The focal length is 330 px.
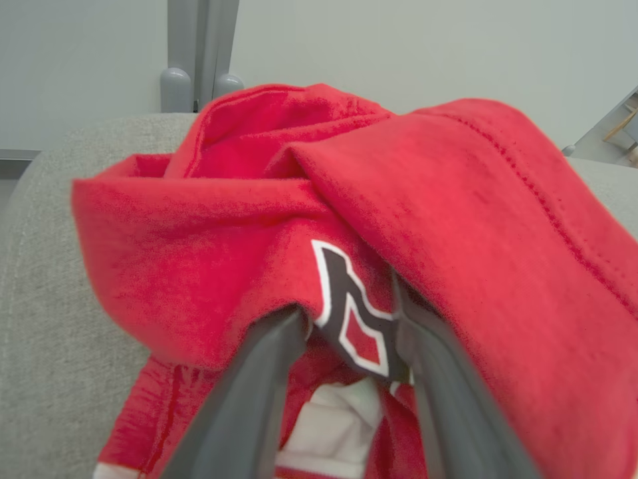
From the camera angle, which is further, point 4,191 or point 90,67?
point 4,191

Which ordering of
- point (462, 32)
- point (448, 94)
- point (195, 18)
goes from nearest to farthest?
point (195, 18) → point (462, 32) → point (448, 94)

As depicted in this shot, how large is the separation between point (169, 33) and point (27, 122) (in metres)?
0.240

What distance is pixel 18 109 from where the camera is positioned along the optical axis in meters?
0.452

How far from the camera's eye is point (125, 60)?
1.456 feet

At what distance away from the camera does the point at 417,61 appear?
54.6 cm

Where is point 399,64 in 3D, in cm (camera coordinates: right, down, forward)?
(13.3, -29.0, 54.4)

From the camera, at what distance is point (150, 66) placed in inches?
18.03

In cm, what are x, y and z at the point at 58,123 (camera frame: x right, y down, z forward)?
(-37.0, -16.5, 48.1)

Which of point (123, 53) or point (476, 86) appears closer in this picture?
point (123, 53)

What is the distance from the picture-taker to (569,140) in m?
0.799

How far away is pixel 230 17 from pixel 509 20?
0.439m

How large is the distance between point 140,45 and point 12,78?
6.49 inches

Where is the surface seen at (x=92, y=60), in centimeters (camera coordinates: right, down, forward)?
(-29.0, -22.8, 43.4)

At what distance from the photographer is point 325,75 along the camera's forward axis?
530mm

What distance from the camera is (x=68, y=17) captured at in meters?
0.394

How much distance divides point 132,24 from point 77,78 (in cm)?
10.8

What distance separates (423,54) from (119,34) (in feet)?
1.439

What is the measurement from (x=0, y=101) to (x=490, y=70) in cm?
76.0

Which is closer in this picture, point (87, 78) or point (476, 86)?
point (87, 78)

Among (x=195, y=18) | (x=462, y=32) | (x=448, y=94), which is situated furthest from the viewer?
(x=448, y=94)

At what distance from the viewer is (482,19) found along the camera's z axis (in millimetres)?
512

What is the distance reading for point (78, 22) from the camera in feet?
1.313
